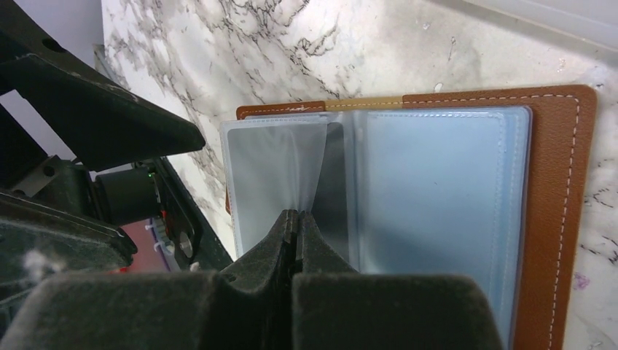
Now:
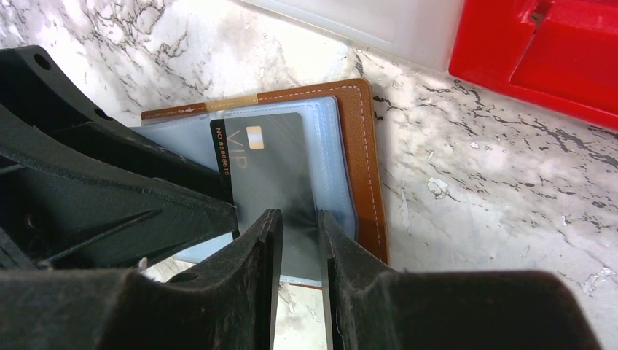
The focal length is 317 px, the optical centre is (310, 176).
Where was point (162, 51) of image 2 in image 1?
[301, 47]
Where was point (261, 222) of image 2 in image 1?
on the gripper
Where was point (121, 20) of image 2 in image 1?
[256, 9]
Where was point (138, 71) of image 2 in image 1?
[268, 67]
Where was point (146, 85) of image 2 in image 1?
[276, 84]
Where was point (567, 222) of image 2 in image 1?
out of view
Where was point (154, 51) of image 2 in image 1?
[291, 46]
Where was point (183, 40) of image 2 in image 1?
[329, 36]
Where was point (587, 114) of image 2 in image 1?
out of view
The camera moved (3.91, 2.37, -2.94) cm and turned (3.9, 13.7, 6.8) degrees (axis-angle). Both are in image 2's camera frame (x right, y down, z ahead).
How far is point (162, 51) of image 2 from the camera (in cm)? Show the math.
Match in image 1: (301, 47)
Lens distortion: small
With the camera's turn undone = (301, 47) rotated by (-3.9, -13.7, -6.8) degrees = (210, 73)
Parallax in x = 210 - 162 = 48 px
Pixels from centre = 210 - 310 = -100 px
Depth = (focal length * move right - pixels from centre * move ahead) / parallax = (317 * 3.91 - (-100) * (-2.94)) / 48 = (1239.47 - 294) / 48 = 945.47 / 48 = 19.7 cm
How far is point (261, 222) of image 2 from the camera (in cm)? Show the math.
Match in image 1: it moves with the camera, so can't triangulate
Estimated depth: about 12.3 cm
